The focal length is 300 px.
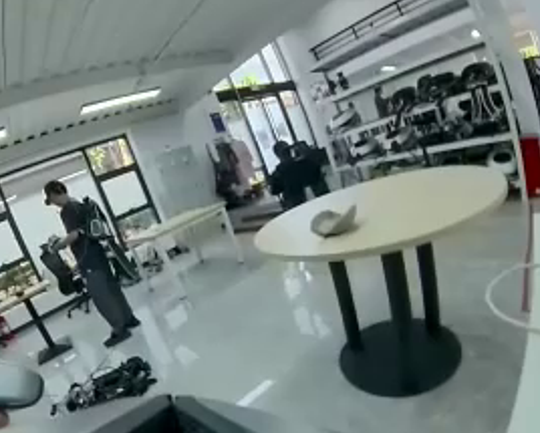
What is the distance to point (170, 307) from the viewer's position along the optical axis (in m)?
2.975

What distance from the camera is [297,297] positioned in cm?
237.1

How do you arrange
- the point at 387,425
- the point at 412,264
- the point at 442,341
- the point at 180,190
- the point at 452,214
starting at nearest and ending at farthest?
1. the point at 452,214
2. the point at 387,425
3. the point at 442,341
4. the point at 412,264
5. the point at 180,190

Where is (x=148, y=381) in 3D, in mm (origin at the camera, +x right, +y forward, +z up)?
(-737, 1662, -1071)

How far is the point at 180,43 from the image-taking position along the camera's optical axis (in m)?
3.715

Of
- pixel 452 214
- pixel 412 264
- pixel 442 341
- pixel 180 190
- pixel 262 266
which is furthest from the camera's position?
pixel 180 190

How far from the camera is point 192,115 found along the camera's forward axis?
607.1cm

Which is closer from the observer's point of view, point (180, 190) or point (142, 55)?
point (142, 55)

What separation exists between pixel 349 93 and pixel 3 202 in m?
5.355

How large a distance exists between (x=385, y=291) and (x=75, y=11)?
330.9 cm

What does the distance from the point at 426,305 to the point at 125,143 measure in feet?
17.499

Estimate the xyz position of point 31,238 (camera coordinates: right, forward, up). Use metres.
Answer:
(-3.964, 4.040, -0.308)

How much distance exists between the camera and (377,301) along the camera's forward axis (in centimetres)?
196.2

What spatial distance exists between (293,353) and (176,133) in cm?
516.3

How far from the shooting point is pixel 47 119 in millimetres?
3701

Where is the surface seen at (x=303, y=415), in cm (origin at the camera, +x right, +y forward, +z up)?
(18.8, 119.7, -85.5)

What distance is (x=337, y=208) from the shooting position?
1.384 metres

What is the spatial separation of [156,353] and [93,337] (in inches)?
45.74

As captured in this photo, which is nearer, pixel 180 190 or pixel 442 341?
pixel 442 341

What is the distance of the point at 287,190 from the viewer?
3.432 m

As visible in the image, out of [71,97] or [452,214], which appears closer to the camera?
[452,214]

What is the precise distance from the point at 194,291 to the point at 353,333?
83.81 inches

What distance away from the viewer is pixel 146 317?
284.7cm
